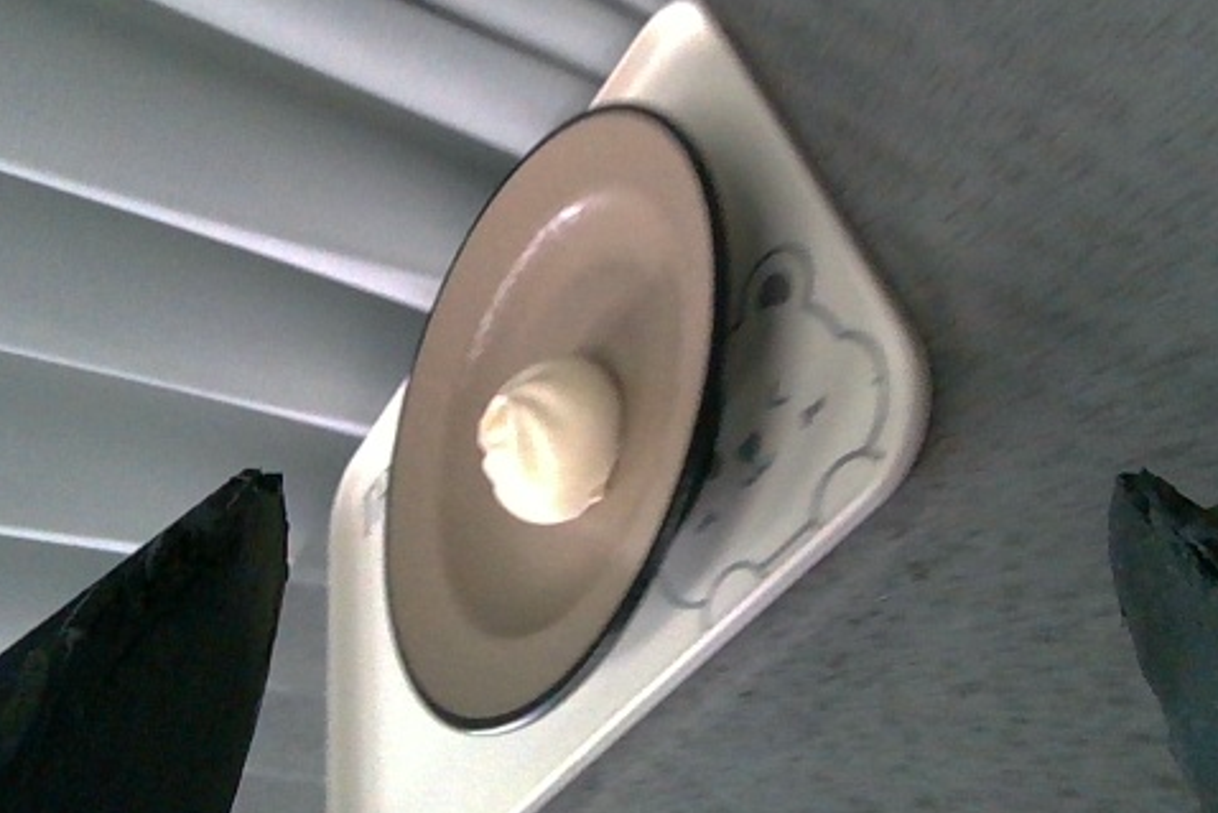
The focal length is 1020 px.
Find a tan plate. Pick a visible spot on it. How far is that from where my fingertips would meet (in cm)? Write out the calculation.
Where the fingertips would meet: pixel (668, 502), depth ≈ 10.0 cm
Tan plate: pixel (592, 256), depth ≈ 39.0 cm
Ahead = object depth − fingertip depth = 39.0 − 10.0 = 29.0 cm
Right of the fingertips ≈ -0.7 cm
Down from the fingertips ≈ -3.0 cm
Total distance = √(ahead² + right² + down²) = √(29.0² + (-0.7)² + (-3.0)²) = 29.2 cm
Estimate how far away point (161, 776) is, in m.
0.077
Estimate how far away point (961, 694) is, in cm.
23.7
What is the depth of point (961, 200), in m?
0.284
